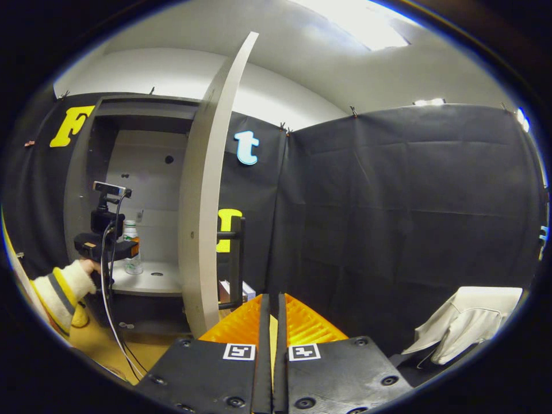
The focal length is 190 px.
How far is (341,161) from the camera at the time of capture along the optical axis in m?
1.021

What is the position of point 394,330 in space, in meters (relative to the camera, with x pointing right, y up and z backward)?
(0.629, -0.736, -0.606)

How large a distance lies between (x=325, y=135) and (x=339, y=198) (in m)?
0.513

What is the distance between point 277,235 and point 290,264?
0.815 feet

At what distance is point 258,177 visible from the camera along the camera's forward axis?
4.111 feet

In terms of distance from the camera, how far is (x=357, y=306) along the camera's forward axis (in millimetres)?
799

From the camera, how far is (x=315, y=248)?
1067 millimetres

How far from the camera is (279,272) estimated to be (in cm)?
122.1

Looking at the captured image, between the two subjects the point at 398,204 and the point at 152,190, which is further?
the point at 398,204

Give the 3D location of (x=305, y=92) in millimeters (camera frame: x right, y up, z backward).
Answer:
(345, 1540, -1781)

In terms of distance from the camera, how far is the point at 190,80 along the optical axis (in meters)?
1.092

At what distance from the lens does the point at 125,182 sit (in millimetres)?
549

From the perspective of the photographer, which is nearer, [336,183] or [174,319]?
[174,319]

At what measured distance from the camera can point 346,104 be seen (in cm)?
218.8

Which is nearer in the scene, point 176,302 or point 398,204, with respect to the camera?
point 176,302

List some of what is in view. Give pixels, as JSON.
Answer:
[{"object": "white cloth", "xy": [466, 328]}, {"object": "cabinet door", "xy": [204, 190]}, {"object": "striped sleeve", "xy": [62, 286]}, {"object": "bottle", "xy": [131, 232]}]

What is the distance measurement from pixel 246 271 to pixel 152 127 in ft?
3.680

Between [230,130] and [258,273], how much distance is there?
45.26 inches
